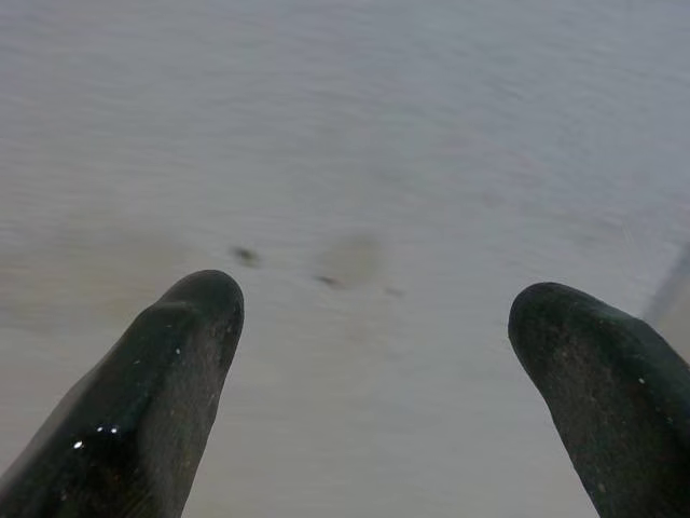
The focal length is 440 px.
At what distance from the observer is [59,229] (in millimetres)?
158

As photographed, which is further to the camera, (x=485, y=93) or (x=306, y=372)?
(x=306, y=372)

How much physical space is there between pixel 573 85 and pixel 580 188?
0.127 ft

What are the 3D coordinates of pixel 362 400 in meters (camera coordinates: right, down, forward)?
(0.007, 0.068, 0.208)

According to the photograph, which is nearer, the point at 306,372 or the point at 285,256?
the point at 285,256

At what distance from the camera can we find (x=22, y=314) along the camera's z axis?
171mm

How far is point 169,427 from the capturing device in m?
0.065

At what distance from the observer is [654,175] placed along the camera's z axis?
0.551ft

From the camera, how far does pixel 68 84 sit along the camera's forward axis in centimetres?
13.7

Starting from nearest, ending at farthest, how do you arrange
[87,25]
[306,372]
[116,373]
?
[116,373]
[87,25]
[306,372]

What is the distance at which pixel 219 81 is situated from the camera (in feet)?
0.460

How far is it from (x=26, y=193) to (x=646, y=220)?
0.233m

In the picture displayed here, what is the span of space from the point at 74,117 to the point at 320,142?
8.0cm

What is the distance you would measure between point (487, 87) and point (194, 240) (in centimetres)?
11.7

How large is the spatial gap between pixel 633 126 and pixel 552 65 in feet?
0.134

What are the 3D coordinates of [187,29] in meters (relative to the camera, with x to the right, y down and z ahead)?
(-0.049, -0.069, 0.133)

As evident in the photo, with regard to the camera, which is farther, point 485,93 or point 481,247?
point 481,247

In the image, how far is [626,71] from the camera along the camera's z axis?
150mm

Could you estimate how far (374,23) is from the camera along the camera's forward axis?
13.6cm

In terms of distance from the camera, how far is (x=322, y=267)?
176 mm

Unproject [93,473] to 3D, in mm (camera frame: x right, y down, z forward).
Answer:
(-32, 27, 54)

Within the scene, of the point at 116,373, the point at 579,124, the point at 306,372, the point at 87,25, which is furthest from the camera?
the point at 306,372

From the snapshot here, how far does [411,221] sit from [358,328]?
53 millimetres
